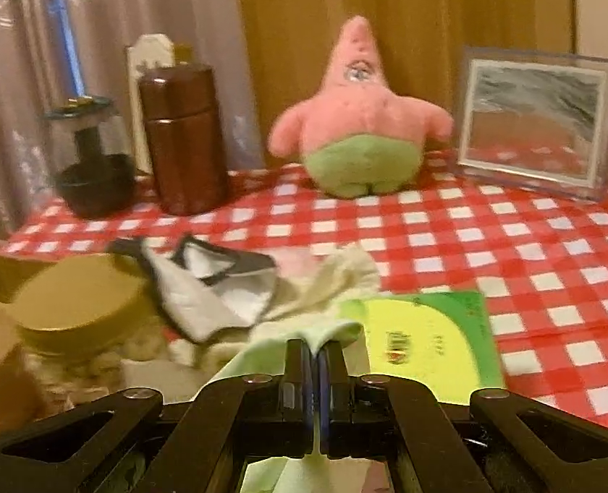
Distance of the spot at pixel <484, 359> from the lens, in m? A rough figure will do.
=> 0.29 metres
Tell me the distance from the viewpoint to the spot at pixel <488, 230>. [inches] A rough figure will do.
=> 23 inches
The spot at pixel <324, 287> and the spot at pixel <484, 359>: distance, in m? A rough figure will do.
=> 0.18 metres
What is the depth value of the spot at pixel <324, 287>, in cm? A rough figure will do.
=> 44 centimetres
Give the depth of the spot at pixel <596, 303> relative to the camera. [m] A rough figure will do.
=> 0.43 metres
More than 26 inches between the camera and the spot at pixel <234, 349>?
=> no
